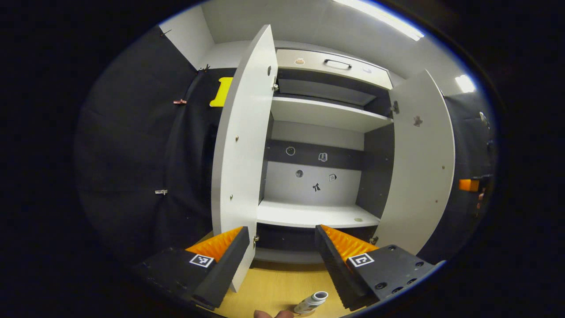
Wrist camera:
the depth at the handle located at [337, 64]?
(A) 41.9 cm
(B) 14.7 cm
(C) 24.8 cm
A
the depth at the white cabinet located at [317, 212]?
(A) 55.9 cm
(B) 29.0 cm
A
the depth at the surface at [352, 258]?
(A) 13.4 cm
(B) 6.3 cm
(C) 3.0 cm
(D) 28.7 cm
B
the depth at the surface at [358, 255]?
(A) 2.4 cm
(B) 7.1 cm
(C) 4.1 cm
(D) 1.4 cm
B
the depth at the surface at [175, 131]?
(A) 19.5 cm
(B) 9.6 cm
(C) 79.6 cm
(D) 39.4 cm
C
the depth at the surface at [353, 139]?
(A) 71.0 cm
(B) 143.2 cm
A
